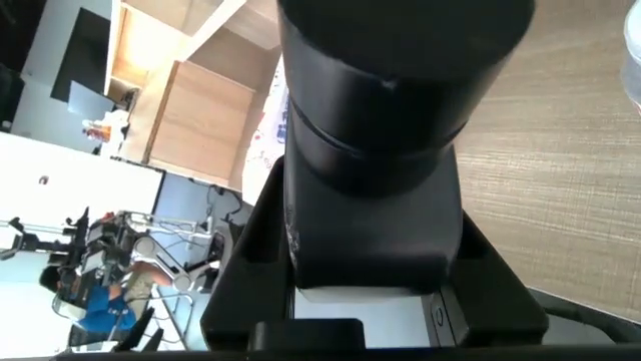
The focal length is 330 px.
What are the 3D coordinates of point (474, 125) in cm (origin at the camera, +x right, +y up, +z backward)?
(20.8, 7.3, -43.9)

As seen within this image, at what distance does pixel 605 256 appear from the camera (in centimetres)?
29.5

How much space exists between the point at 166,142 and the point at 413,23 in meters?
1.063

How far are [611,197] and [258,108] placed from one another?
0.970 m

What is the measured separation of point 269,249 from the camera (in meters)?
0.088

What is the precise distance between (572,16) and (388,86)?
0.481m

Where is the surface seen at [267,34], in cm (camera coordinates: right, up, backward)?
(-15.8, 44.6, -100.0)

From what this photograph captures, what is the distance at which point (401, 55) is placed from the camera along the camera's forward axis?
0.139 feet

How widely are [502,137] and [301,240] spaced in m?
0.411

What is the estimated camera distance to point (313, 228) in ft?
0.230

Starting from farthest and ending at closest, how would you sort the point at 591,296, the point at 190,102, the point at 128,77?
the point at 128,77
the point at 190,102
the point at 591,296

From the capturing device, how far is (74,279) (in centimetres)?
166.0

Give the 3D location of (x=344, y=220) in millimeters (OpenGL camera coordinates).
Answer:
(5, -9, -71)

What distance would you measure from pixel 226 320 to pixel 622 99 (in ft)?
1.375

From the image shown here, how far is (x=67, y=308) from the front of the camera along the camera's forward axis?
1628 millimetres

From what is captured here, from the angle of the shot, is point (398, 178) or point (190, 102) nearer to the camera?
point (398, 178)

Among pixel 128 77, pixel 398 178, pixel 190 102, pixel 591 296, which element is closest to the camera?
pixel 398 178

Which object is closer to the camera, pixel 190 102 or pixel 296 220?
pixel 296 220

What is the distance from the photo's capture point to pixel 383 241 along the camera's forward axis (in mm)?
70

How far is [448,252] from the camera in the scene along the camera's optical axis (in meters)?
0.071

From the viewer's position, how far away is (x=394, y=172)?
6.2cm

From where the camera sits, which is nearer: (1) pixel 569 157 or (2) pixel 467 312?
(2) pixel 467 312

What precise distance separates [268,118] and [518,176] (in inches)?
17.51
